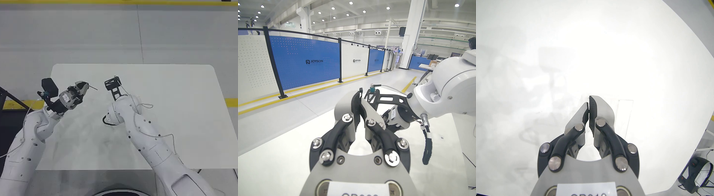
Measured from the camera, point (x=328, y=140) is 7.2 centimeters away.
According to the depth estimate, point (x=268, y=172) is 21.5 centimeters from the camera.
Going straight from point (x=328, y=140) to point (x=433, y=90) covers 22.8 centimeters.
